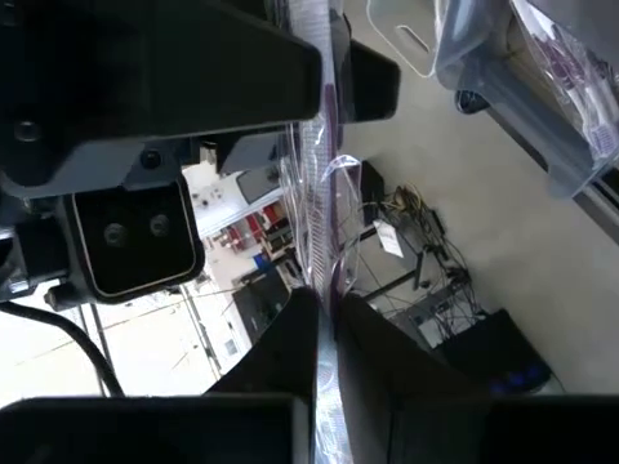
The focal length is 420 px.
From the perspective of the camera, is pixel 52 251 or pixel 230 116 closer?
pixel 230 116

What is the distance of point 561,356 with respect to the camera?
229.1 centimetres

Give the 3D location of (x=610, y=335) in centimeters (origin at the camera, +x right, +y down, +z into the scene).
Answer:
(130.3, 45.1, 186.6)

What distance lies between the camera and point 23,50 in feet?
0.294

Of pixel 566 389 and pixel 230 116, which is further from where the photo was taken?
pixel 566 389

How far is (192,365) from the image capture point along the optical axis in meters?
3.059

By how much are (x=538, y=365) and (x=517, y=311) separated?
328 mm

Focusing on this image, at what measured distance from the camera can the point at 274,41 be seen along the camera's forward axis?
7.5cm

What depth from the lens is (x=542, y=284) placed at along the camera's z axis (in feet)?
7.003

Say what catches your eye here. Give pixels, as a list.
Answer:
- clear bin (571, 133)

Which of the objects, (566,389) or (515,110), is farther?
(566,389)

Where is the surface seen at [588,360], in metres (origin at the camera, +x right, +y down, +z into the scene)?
(1.351, 0.623, 2.080)

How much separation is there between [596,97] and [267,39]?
38.9cm

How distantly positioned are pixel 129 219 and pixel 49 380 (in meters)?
2.917

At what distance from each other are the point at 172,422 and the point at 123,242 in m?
0.123

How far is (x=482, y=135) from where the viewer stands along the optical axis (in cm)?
198.0

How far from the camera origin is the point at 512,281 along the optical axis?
2385 millimetres

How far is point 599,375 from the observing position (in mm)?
2067
